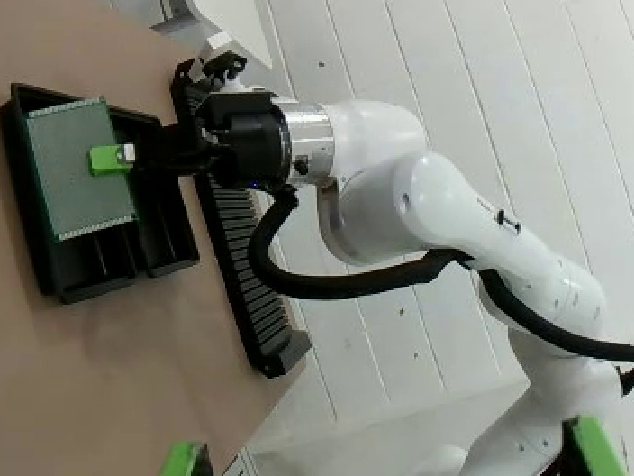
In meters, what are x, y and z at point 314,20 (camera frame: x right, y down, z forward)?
(-0.021, -0.720, 2.090)

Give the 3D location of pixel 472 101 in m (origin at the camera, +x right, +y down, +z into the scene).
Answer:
(0.487, -0.433, 1.989)

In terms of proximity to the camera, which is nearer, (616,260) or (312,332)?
(616,260)

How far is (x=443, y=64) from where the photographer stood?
2003 millimetres

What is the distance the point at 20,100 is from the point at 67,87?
0.140 m

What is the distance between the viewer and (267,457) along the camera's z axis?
2182mm

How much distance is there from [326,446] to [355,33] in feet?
4.506

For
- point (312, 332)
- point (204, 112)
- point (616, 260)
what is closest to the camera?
point (204, 112)

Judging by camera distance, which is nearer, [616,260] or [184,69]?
[184,69]

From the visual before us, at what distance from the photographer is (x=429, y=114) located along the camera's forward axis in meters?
2.017

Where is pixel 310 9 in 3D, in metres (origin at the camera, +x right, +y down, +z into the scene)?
(-0.034, -0.759, 2.090)

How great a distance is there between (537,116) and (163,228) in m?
1.521

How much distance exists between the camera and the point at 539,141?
195.0cm

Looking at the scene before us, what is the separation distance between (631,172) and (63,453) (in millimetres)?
1901

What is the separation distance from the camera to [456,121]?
200.0 cm

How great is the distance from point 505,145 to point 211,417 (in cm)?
150.5

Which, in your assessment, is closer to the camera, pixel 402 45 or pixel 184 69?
pixel 184 69

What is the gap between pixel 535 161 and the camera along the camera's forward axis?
195.4 cm

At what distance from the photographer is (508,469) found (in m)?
0.883

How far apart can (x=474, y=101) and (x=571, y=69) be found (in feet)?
1.110

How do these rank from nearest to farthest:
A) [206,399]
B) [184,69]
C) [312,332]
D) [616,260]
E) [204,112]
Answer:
[204,112] < [206,399] < [184,69] < [616,260] < [312,332]

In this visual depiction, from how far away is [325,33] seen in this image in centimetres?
208.4

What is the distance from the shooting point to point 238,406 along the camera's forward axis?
0.831 meters
